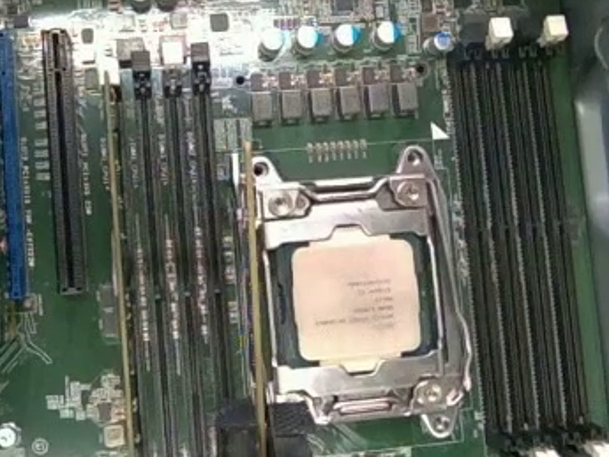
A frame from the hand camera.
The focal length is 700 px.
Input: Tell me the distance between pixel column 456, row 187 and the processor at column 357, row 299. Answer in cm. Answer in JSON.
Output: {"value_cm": 5.6}
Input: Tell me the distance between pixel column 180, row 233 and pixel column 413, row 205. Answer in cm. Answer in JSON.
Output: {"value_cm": 8.2}
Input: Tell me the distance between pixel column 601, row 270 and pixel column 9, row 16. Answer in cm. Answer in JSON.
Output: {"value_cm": 23.1}
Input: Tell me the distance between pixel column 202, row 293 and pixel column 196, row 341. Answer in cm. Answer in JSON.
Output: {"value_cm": 1.6}
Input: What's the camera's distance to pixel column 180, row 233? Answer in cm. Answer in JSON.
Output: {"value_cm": 24.1}
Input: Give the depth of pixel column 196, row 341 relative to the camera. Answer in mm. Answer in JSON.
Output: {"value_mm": 242}
